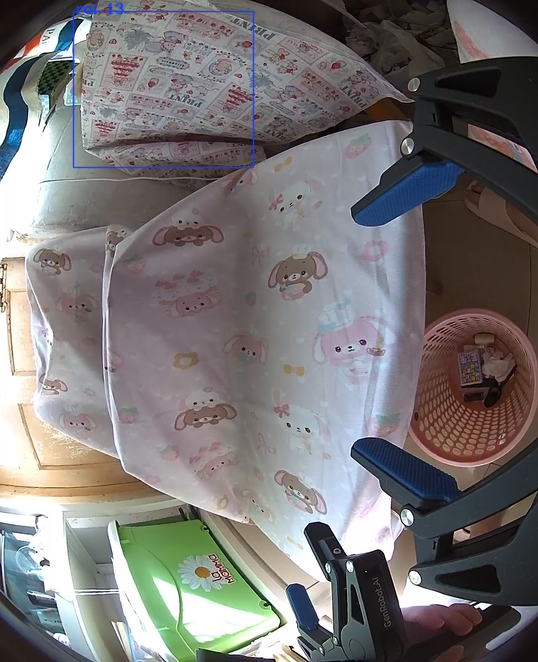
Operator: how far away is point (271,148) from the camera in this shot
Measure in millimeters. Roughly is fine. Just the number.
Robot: 398
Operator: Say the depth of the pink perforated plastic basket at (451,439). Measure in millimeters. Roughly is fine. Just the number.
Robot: 349
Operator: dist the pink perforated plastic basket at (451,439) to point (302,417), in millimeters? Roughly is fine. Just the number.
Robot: 306
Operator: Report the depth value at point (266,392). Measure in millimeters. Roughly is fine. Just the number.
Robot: 331
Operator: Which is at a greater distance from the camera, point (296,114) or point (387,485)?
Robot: point (296,114)
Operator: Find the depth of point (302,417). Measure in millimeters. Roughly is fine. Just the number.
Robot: 273
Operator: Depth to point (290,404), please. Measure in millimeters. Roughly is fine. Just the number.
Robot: 291
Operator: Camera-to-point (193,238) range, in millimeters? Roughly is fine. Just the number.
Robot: 322
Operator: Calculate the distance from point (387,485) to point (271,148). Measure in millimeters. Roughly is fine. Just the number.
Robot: 524
